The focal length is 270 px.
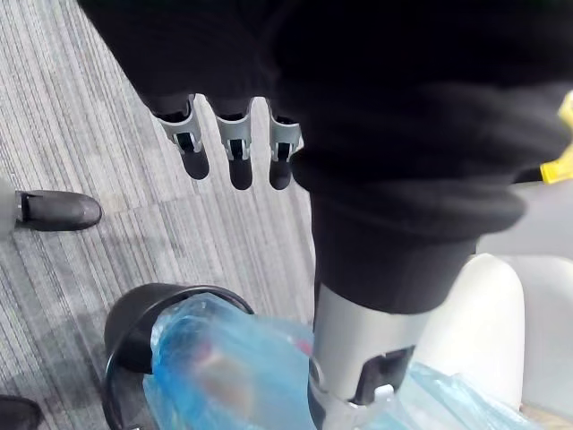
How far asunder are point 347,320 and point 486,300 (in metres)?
0.738

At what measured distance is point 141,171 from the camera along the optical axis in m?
0.537

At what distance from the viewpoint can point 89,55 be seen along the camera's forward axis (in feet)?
1.594

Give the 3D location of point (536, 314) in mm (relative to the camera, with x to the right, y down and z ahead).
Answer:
(723, 271, 797)

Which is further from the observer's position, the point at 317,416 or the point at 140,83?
the point at 317,416

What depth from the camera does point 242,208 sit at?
674mm

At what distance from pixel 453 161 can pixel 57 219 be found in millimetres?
566

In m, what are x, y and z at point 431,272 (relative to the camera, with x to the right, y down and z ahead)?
(0.032, 0.011, 0.062)

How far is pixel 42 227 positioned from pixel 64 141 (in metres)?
0.150

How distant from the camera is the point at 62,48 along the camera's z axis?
0.462 meters

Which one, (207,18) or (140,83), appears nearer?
(207,18)

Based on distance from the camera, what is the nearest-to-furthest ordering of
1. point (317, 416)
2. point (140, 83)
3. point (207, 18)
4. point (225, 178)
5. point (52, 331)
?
point (207, 18), point (140, 83), point (317, 416), point (52, 331), point (225, 178)

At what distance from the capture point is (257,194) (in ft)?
2.306

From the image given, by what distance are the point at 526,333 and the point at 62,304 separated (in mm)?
1182

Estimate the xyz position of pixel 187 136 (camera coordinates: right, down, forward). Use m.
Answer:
(-0.054, -0.044, 0.139)

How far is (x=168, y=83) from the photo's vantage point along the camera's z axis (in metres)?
0.072

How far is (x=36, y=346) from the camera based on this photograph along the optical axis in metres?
0.436

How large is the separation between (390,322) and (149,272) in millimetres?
571

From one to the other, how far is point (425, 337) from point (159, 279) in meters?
0.556

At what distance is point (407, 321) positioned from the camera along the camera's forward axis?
0.071 meters

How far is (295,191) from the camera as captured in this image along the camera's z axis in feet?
2.563

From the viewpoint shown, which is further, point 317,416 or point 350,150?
point 317,416

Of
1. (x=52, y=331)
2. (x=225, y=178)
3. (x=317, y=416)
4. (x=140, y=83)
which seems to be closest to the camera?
(x=140, y=83)
